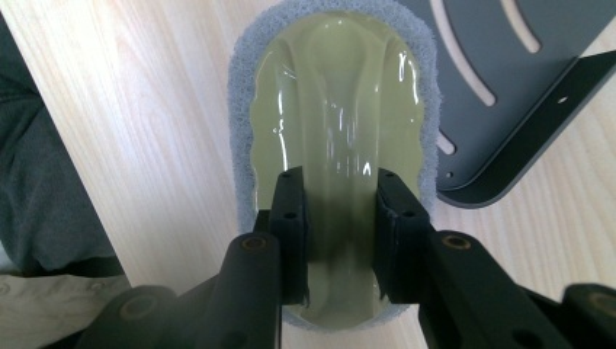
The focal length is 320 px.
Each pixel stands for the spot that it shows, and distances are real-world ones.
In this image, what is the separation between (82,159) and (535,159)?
306mm

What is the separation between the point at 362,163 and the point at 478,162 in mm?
169

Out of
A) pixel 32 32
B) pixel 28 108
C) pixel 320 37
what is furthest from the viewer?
pixel 28 108

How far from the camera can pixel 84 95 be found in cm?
22.6

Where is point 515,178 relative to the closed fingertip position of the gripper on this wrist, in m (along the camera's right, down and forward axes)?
(0.111, -0.004, 0.069)

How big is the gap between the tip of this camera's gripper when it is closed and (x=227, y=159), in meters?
0.137

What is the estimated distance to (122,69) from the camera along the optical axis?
22.0 cm

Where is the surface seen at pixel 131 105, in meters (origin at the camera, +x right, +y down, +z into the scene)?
(-0.126, -0.049, 0.226)

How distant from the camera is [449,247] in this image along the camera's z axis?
69mm

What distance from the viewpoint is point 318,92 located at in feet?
0.274

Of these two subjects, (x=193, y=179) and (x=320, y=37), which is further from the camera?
(x=193, y=179)

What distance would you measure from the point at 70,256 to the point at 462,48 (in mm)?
434

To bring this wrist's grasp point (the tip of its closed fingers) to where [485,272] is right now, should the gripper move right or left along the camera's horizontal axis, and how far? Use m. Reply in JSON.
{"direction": "right", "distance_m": 0.026}

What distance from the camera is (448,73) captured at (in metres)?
0.209

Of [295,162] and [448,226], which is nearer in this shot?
[295,162]

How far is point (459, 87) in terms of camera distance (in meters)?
0.210

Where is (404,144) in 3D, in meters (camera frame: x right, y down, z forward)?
(0.033, -0.010, 0.108)

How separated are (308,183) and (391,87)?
0.040 metres

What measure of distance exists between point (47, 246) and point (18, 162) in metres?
0.095

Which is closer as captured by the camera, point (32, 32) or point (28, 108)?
point (32, 32)

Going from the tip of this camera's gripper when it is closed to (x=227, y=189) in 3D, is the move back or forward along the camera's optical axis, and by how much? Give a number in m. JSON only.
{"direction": "forward", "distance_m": 0.123}

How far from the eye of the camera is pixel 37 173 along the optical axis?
32.5cm

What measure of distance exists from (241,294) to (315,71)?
0.187ft

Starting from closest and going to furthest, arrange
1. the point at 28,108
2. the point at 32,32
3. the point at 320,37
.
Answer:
the point at 320,37 < the point at 32,32 < the point at 28,108

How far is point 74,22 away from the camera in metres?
0.215

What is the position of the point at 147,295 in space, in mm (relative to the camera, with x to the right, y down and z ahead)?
(-31, 24, 61)

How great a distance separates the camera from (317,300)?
0.298 feet
